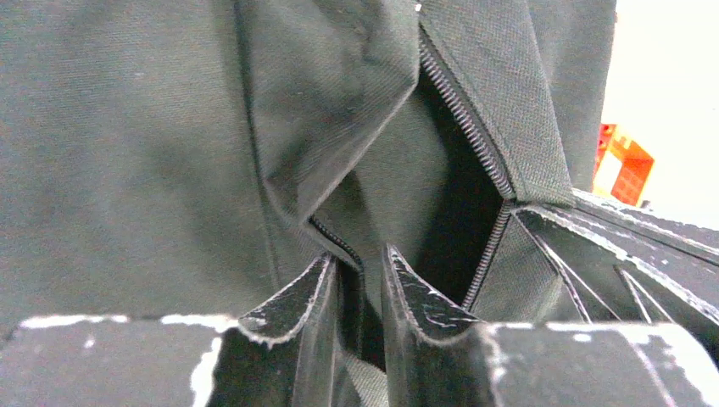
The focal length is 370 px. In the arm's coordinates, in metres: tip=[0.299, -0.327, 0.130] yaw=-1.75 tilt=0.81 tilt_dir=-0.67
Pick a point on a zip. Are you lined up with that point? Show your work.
Zip: at (440, 75)
Spot straight below the gripper: (342, 239)
Gap right in the image ~ 0.012 m
Gap up in the image ~ 0.064 m
Image right, in the arm's axes = (cos(yaw), sin(yaw)) = (cos(-1.75), sin(-1.75)) = (-0.178, -0.984)
Image up, in the arm's axes = (-sin(yaw), cos(yaw)) = (0.984, -0.178)
Move = gap right * image right + gap up * image up = 0.012 * (-0.178, -0.984) + 0.064 * (0.984, -0.178) = (0.061, -0.023) m
New position = tip + move = (0.299, -0.327) + (0.061, -0.023) = (0.360, -0.350) m
Distance to move = sqrt(0.061**2 + (-0.023)**2) = 0.065 m
Lined up (within 0.02 m)? 0.065 >= 0.02, so no
